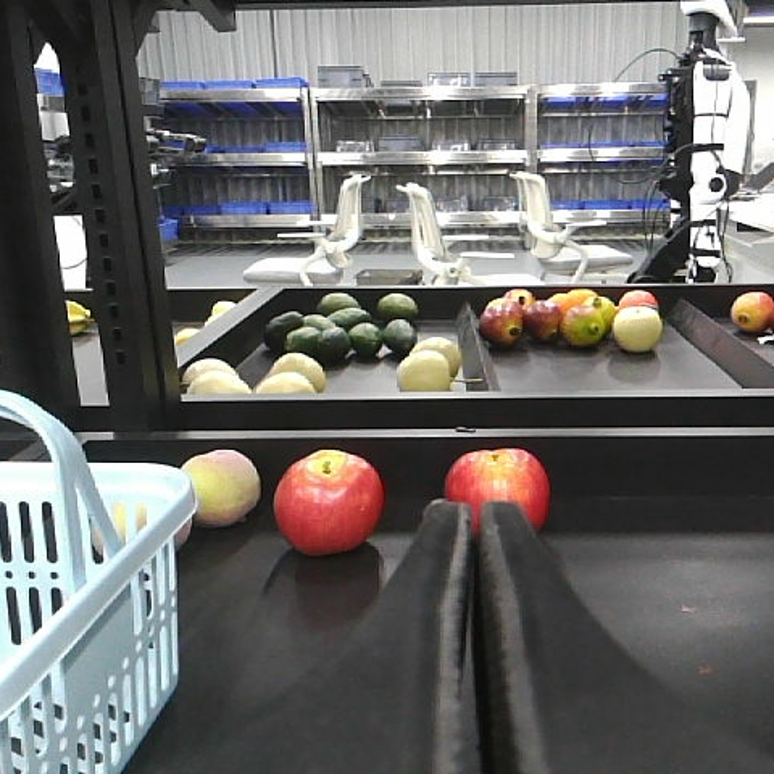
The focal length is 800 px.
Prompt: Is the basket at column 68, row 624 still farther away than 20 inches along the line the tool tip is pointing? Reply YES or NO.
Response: NO

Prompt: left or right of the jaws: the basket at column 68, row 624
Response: left

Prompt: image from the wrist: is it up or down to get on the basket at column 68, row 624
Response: down

